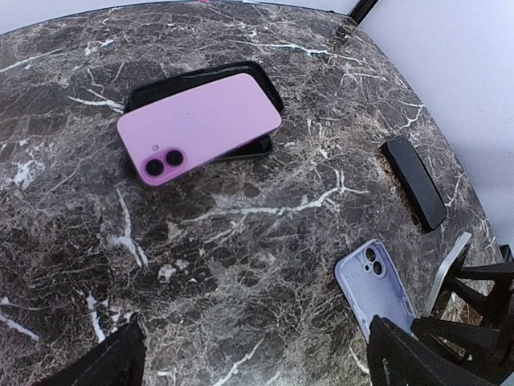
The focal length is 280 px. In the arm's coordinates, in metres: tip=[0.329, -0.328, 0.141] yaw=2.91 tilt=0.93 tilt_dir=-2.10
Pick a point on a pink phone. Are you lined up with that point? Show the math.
Pink phone: pixel (201, 122)
Spot straight below the gripper: (197, 328)
Offset right in the picture ≈ -0.015 m
Offset up in the picture ≈ 0.166 m
Picture right, in the arm's axes = (cos(yaw), sin(yaw)) = (cos(2.91), sin(2.91)) = (-0.973, 0.230)
Picture up, in the arm's axes = (-sin(yaw), cos(yaw)) = (-0.230, -0.973)
Move = offset right * picture right + offset up * picture up = -0.015 * (-0.973, 0.230) + 0.166 * (-0.230, -0.973) = (-0.024, -0.165) m
New position = tip + move = (0.329, -0.328) + (-0.024, -0.165) = (0.305, -0.493) m
Distance to move = sqrt((-0.024)^2 + (-0.165)^2) = 0.167 m
Lined up (within 0.02 m)? 0.167 >= 0.02, so no
